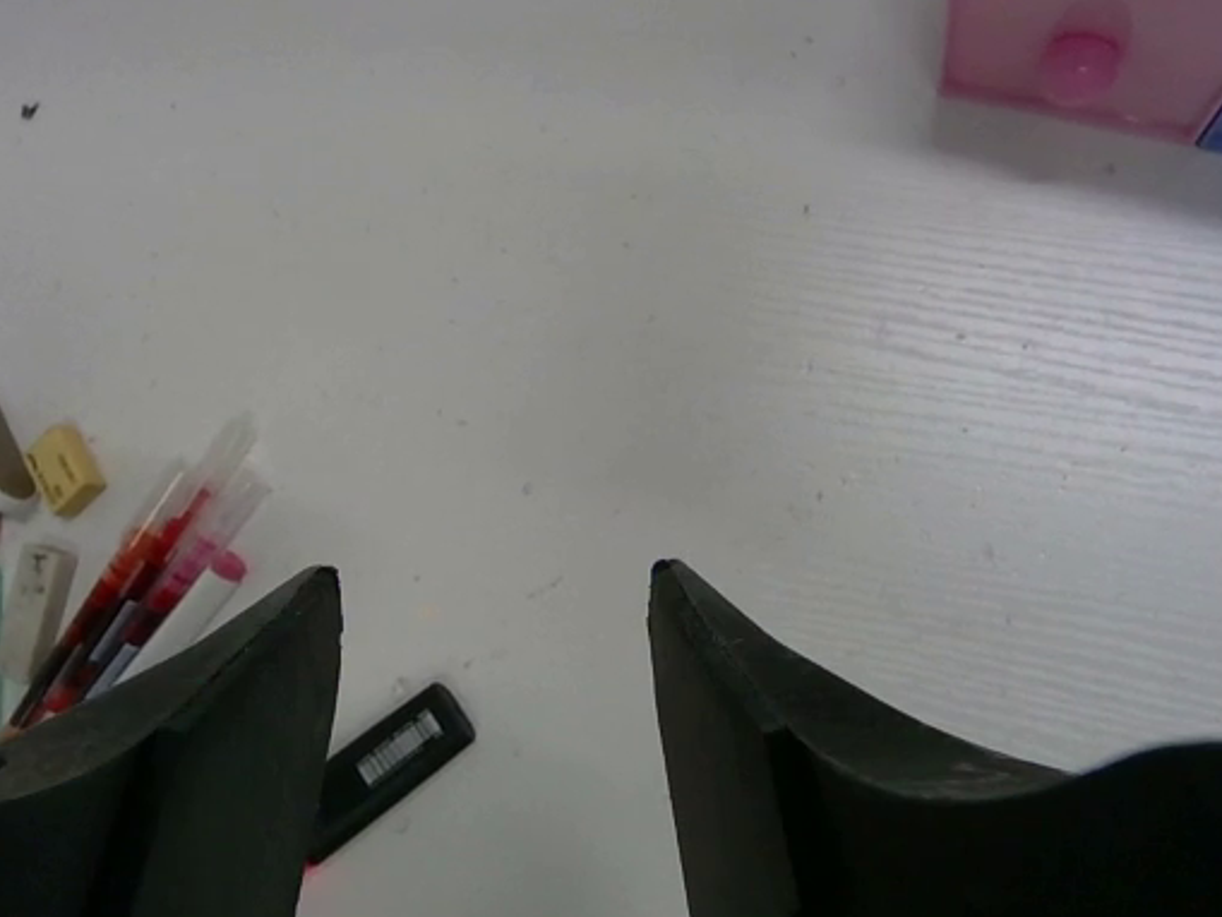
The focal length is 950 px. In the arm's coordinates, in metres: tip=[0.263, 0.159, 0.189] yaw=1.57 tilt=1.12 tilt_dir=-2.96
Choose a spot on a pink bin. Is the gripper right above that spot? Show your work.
Pink bin: pixel (1100, 22)
Spot straight below the gripper: (696, 622)
Offset right in the image: about 0.120 m
Offset up in the image: about 0.144 m
Image right, in the arm's axes = (cos(yaw), sin(yaw)) = (cos(1.57), sin(1.57)) = (0.001, 1.000)
Image up, in the arm's axes = (-sin(yaw), cos(yaw)) = (-1.000, 0.001)
Move = offset right * image right + offset up * image up = 0.120 * (0.001, 1.000) + 0.144 * (-1.000, 0.001) = (-0.144, 0.120) m
New position = tip + move = (0.263, 0.159) + (-0.144, 0.120) = (0.119, 0.279) m
Distance to move = sqrt((-0.144)^2 + 0.120^2) = 0.187 m
Lined up (within 0.02 m)? 0.187 >= 0.02, so no
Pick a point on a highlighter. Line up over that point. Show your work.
Highlighter: pixel (392, 752)
Spot straight below the gripper: (696, 622)
Offset right in the image: about -0.102 m
Offset up in the image: about -0.041 m
Image right, in the arm's axes = (cos(yaw), sin(yaw)) = (cos(1.57), sin(1.57)) = (0.001, 1.000)
Image up, in the arm's axes = (-sin(yaw), cos(yaw)) = (-1.000, 0.001)
Move = offset right * image right + offset up * image up = -0.102 * (0.001, 1.000) + (-0.041) * (-1.000, 0.001) = (0.041, -0.102) m
New position = tip + move = (0.263, 0.159) + (0.041, -0.102) = (0.304, 0.057) m
Distance to move = sqrt(0.041^2 + (-0.102)^2) = 0.110 m
Lined up before moving (within 0.02 m)? 0.110 >= 0.02, so no
